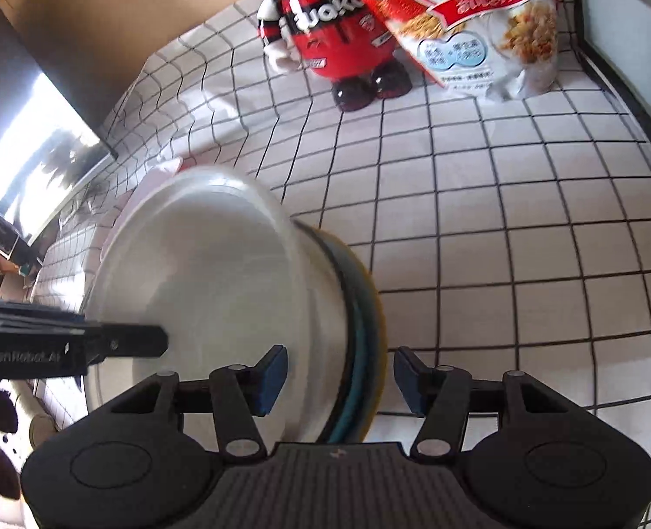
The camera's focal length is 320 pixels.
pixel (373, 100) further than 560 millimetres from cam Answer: no
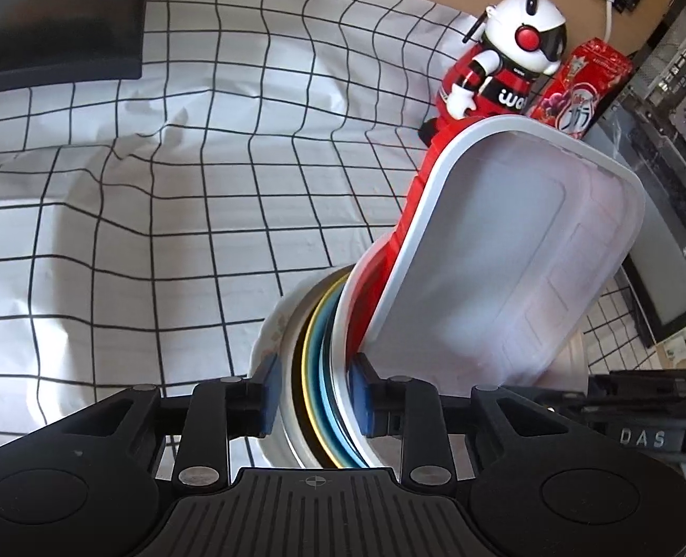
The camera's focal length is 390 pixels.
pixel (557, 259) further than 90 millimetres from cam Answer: yes
